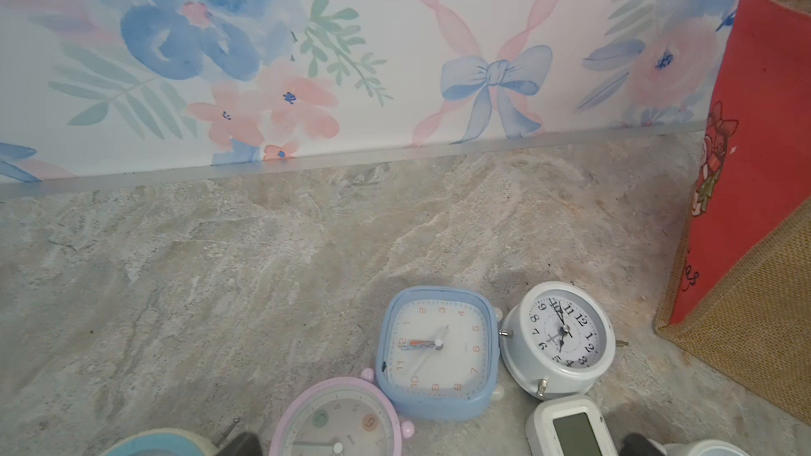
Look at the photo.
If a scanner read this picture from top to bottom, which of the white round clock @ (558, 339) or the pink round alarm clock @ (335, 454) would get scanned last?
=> the pink round alarm clock
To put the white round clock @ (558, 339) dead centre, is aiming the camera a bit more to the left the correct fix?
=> no
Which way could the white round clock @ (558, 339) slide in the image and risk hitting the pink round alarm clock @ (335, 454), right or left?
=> left
